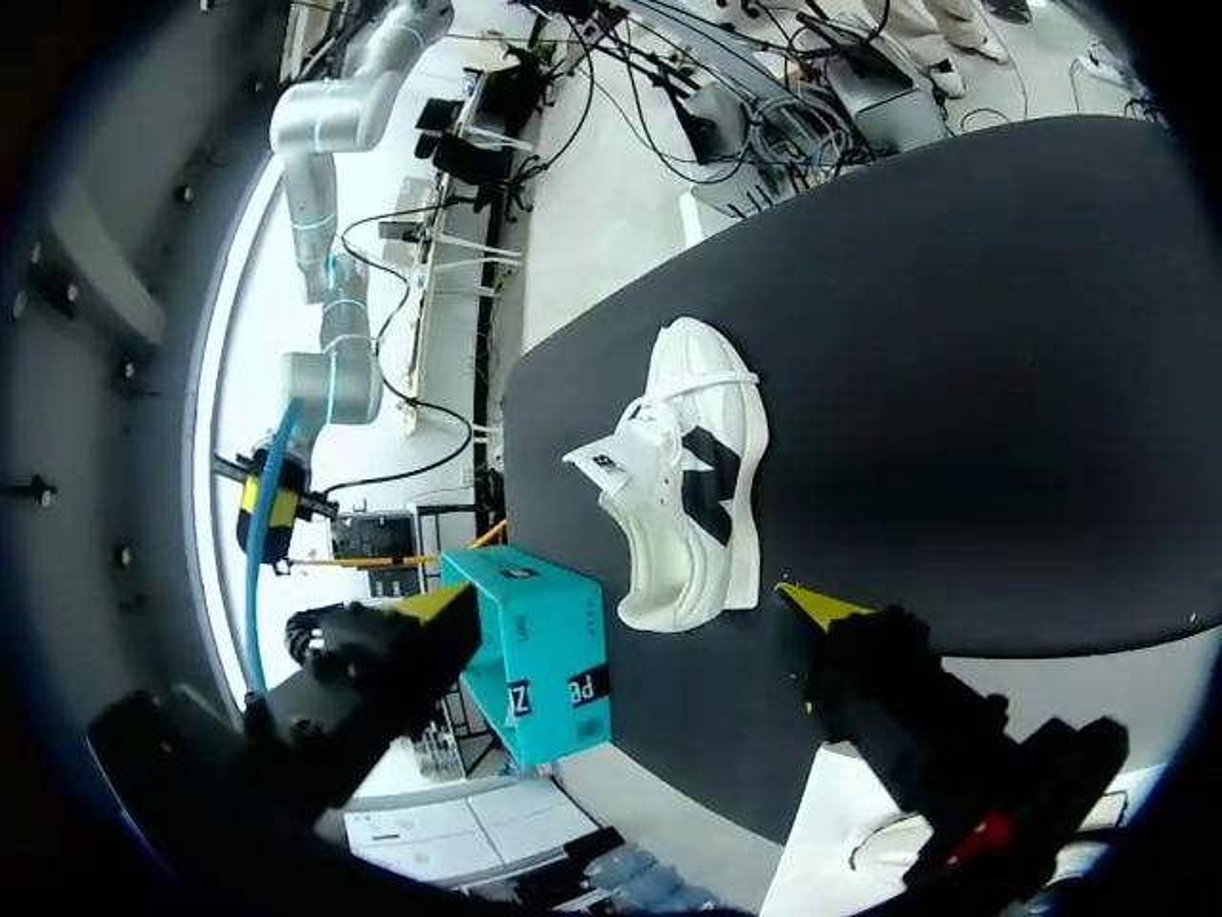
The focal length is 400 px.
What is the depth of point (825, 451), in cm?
29.5
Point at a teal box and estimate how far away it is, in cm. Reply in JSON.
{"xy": [537, 679], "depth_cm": 47.3}
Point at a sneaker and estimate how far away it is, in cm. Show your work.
Position in the image: (673, 472)
Endpoints: (600, 504), (766, 445)
Apparent span = √((766 − 600)² + (504 − 445)²) = 176 px
Actual span ≈ 15.3 cm
Distance = focal length × actual span ÷ apparent span = 400 × 15.3 ÷ 176 = 34.8 cm
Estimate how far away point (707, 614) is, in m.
0.324
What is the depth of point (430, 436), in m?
3.027
